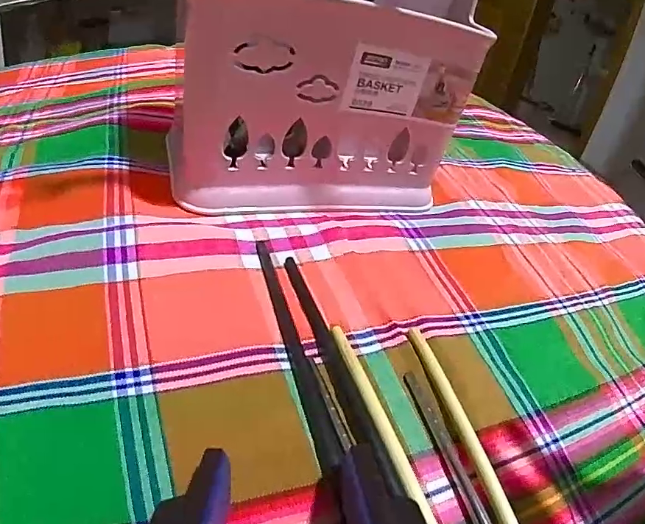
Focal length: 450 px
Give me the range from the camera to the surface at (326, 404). 0.141 metres
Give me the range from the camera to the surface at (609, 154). 2.482 metres
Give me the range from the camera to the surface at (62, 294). 0.153 metres
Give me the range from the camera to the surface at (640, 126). 2.207 metres
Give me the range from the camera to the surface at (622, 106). 2.293 metres
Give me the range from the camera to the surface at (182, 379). 0.139 metres
